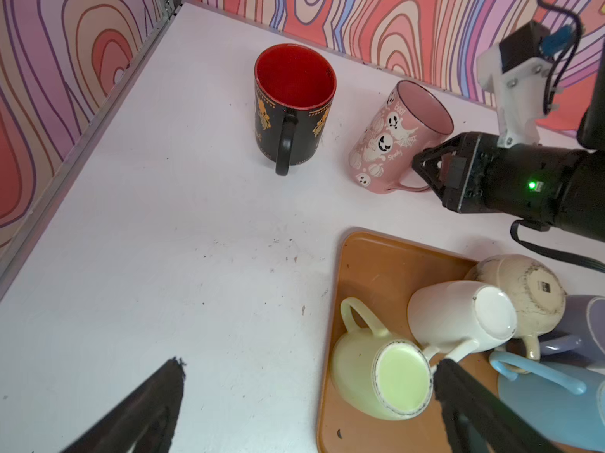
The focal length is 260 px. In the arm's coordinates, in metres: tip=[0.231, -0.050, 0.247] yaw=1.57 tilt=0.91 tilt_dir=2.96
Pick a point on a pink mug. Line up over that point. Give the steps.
Pink mug: pixel (411, 124)
Spot straight below the gripper: (262, 358)
Gap right in the image ≈ 0.142 m
Gap up in the image ≈ 0.228 m
Image right, in the arm's axes = (cos(yaw), sin(yaw)) = (cos(1.57), sin(1.57)) = (0.001, 1.000)
Image up, in the arm's axes = (-sin(yaw), cos(yaw)) = (-1.000, 0.001)
Move = gap right · image right + gap up · image up = 0.142 · (0.001, 1.000) + 0.228 · (-1.000, 0.001) = (-0.228, 0.142) m
Target = tip + move = (0.231, -0.050) + (-0.228, 0.142) = (0.003, 0.092) m
Length of the move = √((-0.228)² + 0.142²) = 0.269 m
Lined up before the move (within 0.02 m)? 0.269 ≥ 0.02, so no
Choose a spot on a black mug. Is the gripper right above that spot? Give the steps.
Black mug: pixel (295, 76)
Spot straight below the gripper: (262, 358)
Gap right in the image ≈ 0.017 m
Gap up in the image ≈ 0.342 m
Image right, in the arm's axes = (cos(yaw), sin(yaw)) = (cos(1.57), sin(1.57)) = (0.001, 1.000)
Image up, in the arm's axes = (-sin(yaw), cos(yaw)) = (-1.000, 0.001)
Move = gap right · image right + gap up · image up = 0.017 · (0.001, 1.000) + 0.342 · (-1.000, 0.001) = (-0.342, 0.017) m
Target = tip + move = (0.231, -0.050) + (-0.342, 0.017) = (-0.111, -0.033) m
Length of the move = √((-0.342)² + 0.017²) = 0.342 m
Lined up (within 0.02 m)? 0.342 ≥ 0.02, so no
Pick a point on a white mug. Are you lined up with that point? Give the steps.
White mug: pixel (460, 313)
Spot straight below the gripper: (262, 358)
Gap right in the image ≈ 0.201 m
Gap up in the image ≈ 0.041 m
Image right, in the arm's axes = (cos(yaw), sin(yaw)) = (cos(1.57), sin(1.57)) = (0.001, 1.000)
Image up, in the arm's axes = (-sin(yaw), cos(yaw)) = (-1.000, 0.001)
Move = gap right · image right + gap up · image up = 0.201 · (0.001, 1.000) + 0.041 · (-1.000, 0.001) = (-0.041, 0.201) m
Target = tip + move = (0.231, -0.050) + (-0.041, 0.201) = (0.190, 0.151) m
Length of the move = √((-0.041)² + 0.201²) = 0.205 m
Lined up (within 0.02 m)? 0.205 ≥ 0.02, so no
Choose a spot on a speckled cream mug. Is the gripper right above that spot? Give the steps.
Speckled cream mug: pixel (528, 281)
Spot straight below the gripper: (262, 358)
Gap right in the image ≈ 0.301 m
Gap up in the image ≈ 0.077 m
Image right, in the arm's axes = (cos(yaw), sin(yaw)) = (cos(1.57), sin(1.57)) = (0.001, 1.000)
Image up, in the arm's axes = (-sin(yaw), cos(yaw)) = (-1.000, 0.001)
Move = gap right · image right + gap up · image up = 0.301 · (0.001, 1.000) + 0.077 · (-1.000, 0.001) = (-0.077, 0.301) m
Target = tip + move = (0.231, -0.050) + (-0.077, 0.301) = (0.154, 0.251) m
Length of the move = √((-0.077)² + 0.301²) = 0.311 m
Lined up (within 0.02 m)? 0.311 ≥ 0.02, so no
